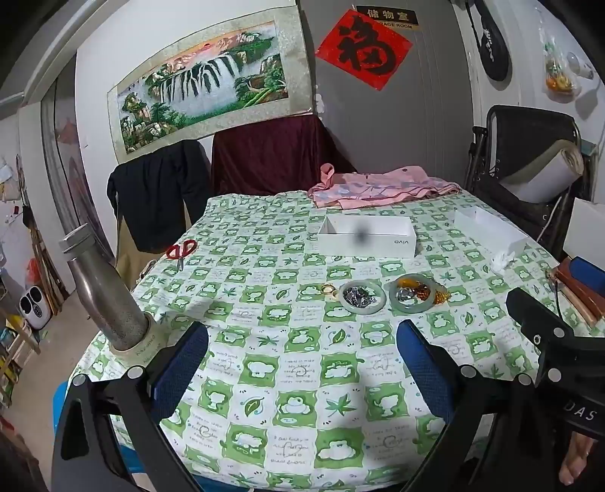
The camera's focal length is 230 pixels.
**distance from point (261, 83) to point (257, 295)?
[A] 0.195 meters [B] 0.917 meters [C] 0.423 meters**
B

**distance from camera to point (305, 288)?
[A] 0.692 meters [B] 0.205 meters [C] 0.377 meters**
C

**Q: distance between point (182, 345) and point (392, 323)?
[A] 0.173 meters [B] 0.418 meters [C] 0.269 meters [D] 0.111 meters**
C

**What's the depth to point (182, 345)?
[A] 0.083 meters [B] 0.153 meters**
A

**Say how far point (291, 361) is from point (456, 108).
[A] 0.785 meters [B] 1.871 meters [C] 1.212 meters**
C

